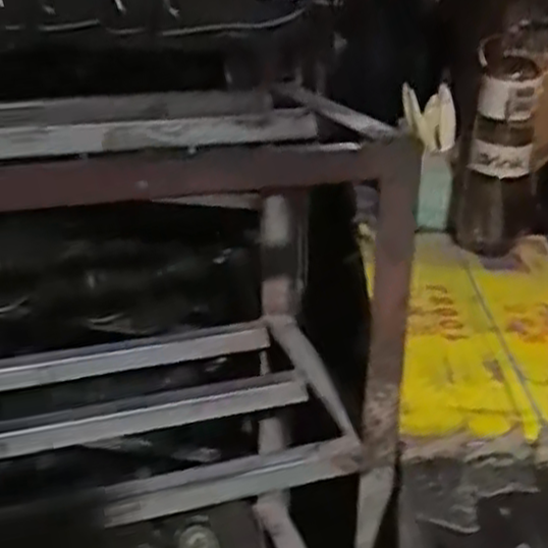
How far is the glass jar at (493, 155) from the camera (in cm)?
91.5
